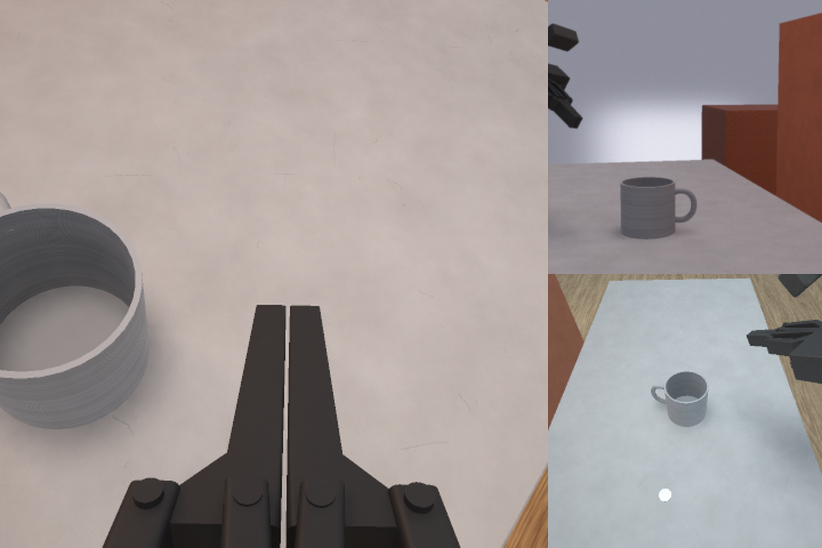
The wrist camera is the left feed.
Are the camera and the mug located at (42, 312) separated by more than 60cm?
no
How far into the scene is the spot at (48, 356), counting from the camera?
30.8cm
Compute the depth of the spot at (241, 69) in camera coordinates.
46.8cm
